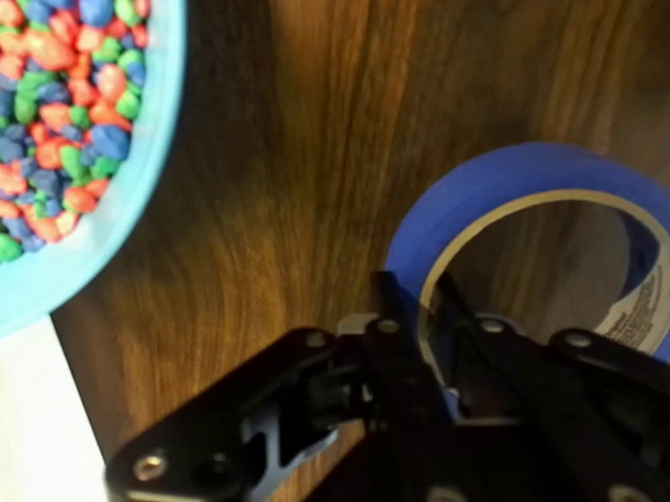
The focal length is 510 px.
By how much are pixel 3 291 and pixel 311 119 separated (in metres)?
0.105

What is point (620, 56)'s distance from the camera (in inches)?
6.81

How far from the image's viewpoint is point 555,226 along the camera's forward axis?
0.650 feet

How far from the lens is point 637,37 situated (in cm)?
17.1

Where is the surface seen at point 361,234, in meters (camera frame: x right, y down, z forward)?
(0.010, -0.006, 0.194)

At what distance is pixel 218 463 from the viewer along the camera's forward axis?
0.279ft

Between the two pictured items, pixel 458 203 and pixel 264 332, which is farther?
pixel 264 332

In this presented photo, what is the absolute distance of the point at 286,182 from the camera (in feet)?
0.599

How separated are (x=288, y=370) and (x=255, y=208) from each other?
0.090 m

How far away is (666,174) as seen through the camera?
0.633 feet

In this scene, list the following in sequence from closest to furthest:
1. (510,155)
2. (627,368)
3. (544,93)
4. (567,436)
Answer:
1. (567,436)
2. (627,368)
3. (510,155)
4. (544,93)

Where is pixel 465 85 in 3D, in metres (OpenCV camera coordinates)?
(0.044, -0.055, 0.173)

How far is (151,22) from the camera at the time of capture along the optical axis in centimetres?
11.1

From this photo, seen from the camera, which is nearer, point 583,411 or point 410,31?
point 583,411

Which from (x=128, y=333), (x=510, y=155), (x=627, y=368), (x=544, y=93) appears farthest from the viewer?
(x=128, y=333)

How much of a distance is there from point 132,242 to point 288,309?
65 mm

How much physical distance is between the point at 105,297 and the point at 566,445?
6.71 inches

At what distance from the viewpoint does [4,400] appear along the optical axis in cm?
16.4

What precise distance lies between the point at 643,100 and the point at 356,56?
100 millimetres

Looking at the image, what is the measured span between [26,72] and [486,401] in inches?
4.98

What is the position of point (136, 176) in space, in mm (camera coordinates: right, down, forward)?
(-44, -17, 112)

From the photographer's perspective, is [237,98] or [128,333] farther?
[128,333]

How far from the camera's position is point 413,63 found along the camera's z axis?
16.8 centimetres
